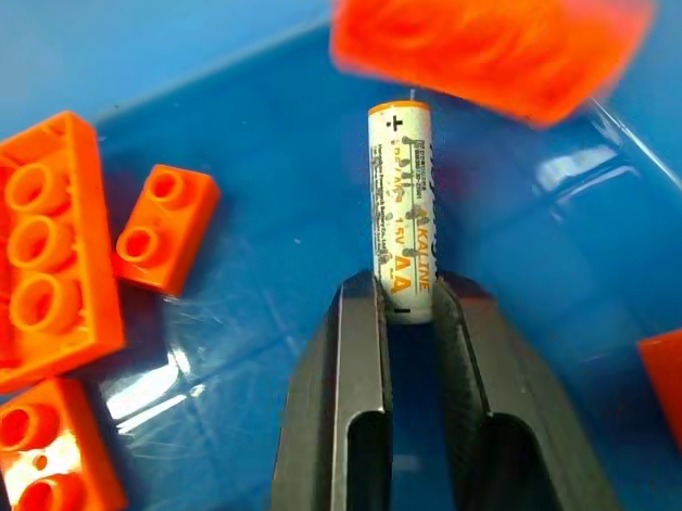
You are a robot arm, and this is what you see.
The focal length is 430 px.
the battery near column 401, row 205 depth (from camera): 0.098 m
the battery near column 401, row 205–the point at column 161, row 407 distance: 0.075 m
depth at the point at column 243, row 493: 0.096 m
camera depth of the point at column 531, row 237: 0.112 m
